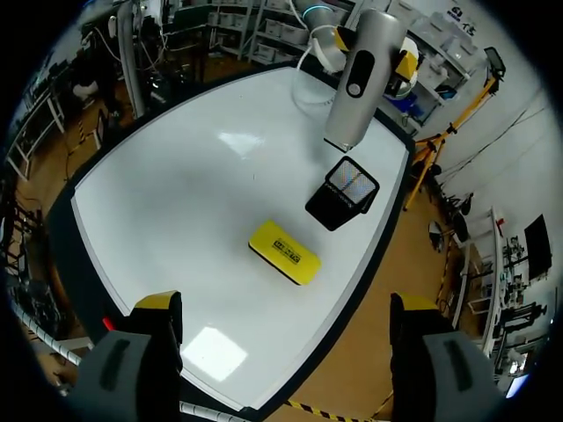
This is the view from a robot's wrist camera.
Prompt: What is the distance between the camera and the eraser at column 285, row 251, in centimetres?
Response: Estimated at 27.0 cm.

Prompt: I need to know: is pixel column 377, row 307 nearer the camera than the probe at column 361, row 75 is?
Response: No

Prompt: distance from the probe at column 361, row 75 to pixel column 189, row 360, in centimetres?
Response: Approximately 42.6 cm.

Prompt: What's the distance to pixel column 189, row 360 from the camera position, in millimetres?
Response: Close to 187 mm.

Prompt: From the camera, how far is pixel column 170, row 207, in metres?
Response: It's 0.273 m away.

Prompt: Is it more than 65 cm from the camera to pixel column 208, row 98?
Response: No

